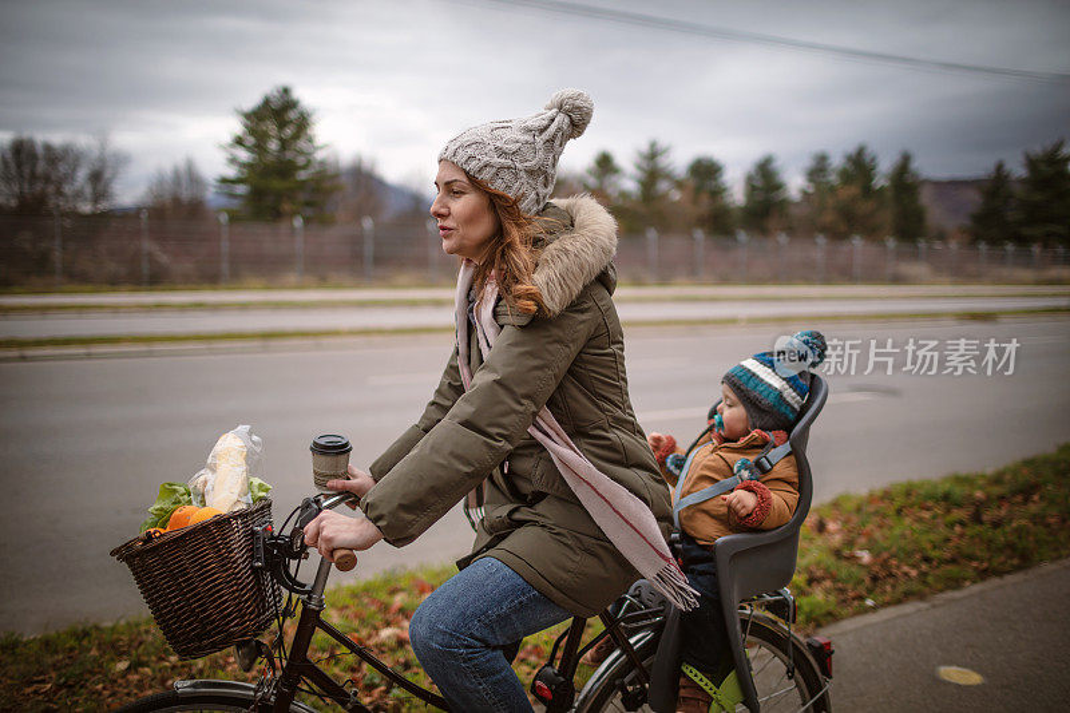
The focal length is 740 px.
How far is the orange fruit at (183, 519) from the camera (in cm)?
174.1
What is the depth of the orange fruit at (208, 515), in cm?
174.2
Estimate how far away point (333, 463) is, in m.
1.933
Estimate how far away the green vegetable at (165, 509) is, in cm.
184.1
